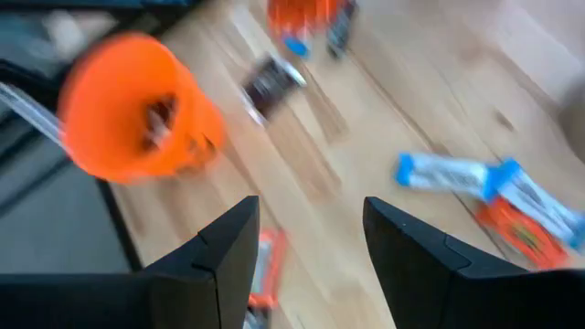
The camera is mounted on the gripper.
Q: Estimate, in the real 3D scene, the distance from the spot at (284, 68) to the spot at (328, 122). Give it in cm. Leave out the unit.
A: 8.8
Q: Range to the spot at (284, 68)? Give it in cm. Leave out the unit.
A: 36.8
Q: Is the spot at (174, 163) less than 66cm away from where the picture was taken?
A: Yes
